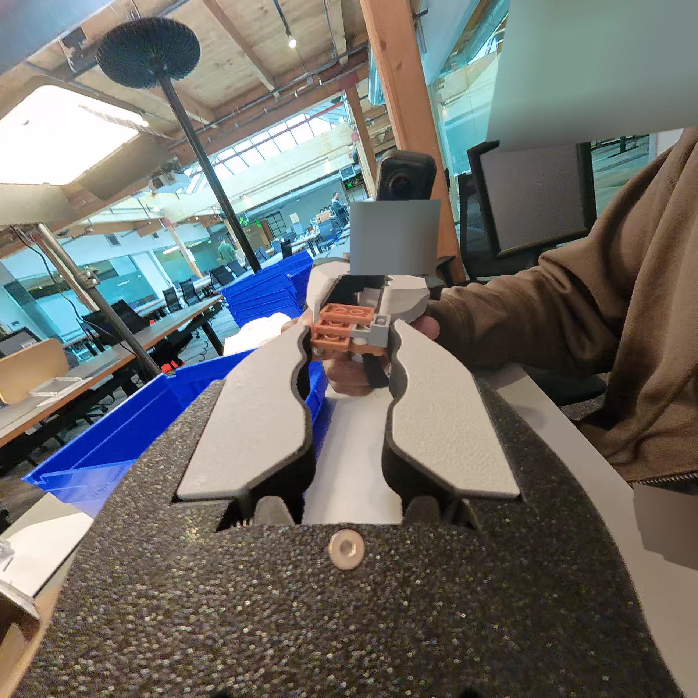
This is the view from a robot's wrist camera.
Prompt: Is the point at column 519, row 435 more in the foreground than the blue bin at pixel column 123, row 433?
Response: Yep.

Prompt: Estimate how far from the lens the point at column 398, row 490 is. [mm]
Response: Measured from the camera, the point at column 398, row 490 is 76 mm away.

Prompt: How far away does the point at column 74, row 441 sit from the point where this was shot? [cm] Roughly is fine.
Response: Seen from the camera, the point at column 74, row 441 lies at a depth of 37 cm.

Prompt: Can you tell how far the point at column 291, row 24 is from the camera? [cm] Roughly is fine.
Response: The point at column 291, row 24 sits 396 cm from the camera.

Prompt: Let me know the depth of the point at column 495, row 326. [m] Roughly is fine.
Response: The distance from the camera to the point at column 495, row 326 is 0.32 m.

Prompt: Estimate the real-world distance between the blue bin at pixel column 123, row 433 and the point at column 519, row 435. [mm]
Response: The 3D distance between the blue bin at pixel column 123, row 433 and the point at column 519, row 435 comes to 515 mm.

